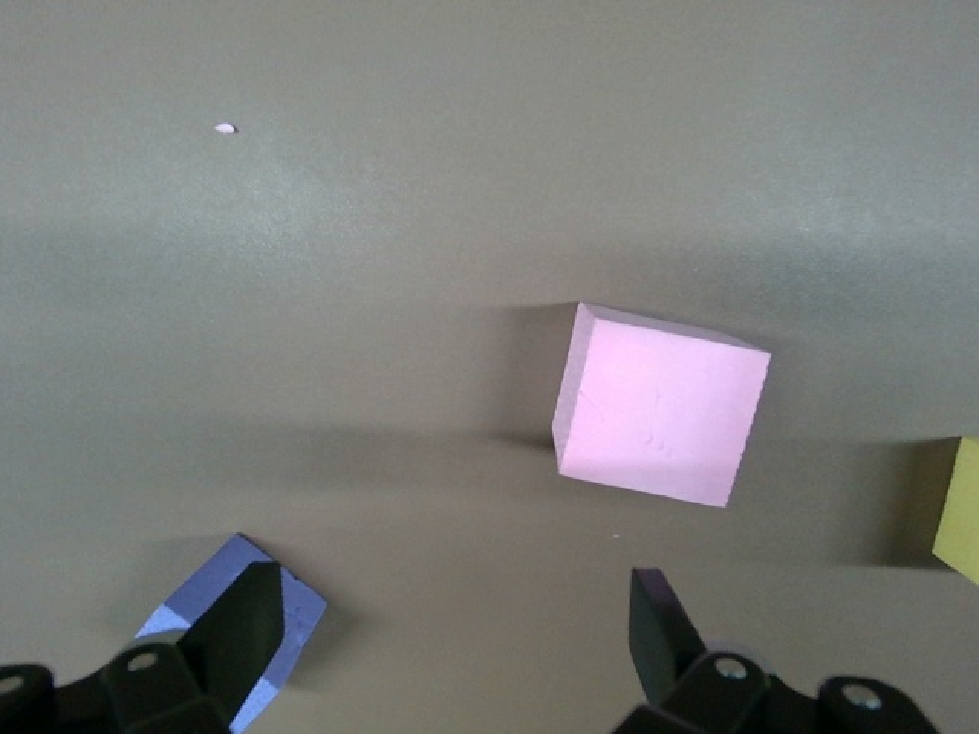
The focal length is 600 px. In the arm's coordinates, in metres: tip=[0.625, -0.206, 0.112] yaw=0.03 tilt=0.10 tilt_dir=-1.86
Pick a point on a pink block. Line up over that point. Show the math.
Pink block: pixel (658, 401)
Going straight down, the gripper lands at: (479, 461)
Error right in the image ~ 0.067 m
Error up in the image ~ 0.042 m
Image right, in the arm's axes = (cos(yaw), sin(yaw)) = (cos(0.03), sin(0.03)) = (1.000, 0.030)
Image up, in the arm's axes = (-sin(yaw), cos(yaw)) = (-0.030, 1.000)
Move = error right * image right + error up * image up = 0.067 * (1.000, 0.030) + 0.042 * (-0.030, 1.000) = (0.066, 0.044) m
New position = tip + move = (0.625, -0.206) + (0.066, 0.044) = (0.691, -0.162) m
Length of the move = sqrt(0.066**2 + 0.044**2) = 0.079 m
Lined up already (within 0.02 m)? 0.079 >= 0.02, so no
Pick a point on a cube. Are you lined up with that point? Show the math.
Cube: pixel (956, 542)
Going straight down, the gripper lands at: (479, 461)
Error right in the image ~ 0.216 m
Error up in the image ~ -0.036 m
Image right, in the arm's axes = (cos(yaw), sin(yaw)) = (cos(0.03), sin(0.03)) = (1.000, 0.030)
Image up, in the arm's axes = (-sin(yaw), cos(yaw)) = (-0.030, 1.000)
Move = error right * image right + error up * image up = 0.216 * (1.000, 0.030) + (-0.036) * (-0.030, 1.000) = (0.217, -0.030) m
New position = tip + move = (0.625, -0.206) + (0.217, -0.030) = (0.842, -0.236) m
Length of the move = sqrt(0.217**2 + (-0.030)**2) = 0.219 m
Lined up (within 0.02 m)? 0.219 >= 0.02, so no
